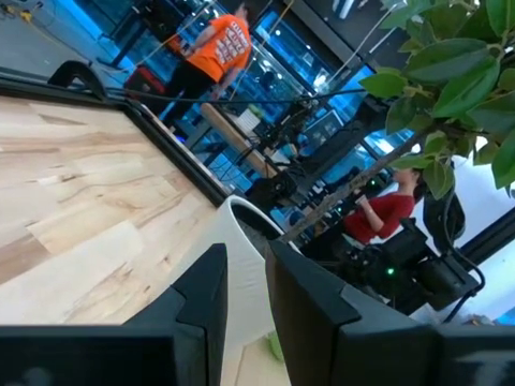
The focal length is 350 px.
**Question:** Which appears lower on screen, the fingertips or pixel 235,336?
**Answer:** In the image, pixel 235,336 appears lower than the fingertips.

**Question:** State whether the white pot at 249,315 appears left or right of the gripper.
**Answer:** Right, as far as I can tell.

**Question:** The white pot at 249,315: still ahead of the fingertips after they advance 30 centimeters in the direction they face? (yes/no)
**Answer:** no

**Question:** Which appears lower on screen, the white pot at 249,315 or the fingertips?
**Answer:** The white pot at 249,315 is lower in the photo.

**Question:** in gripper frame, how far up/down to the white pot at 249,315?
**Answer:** Move 14.2 centimeters down.

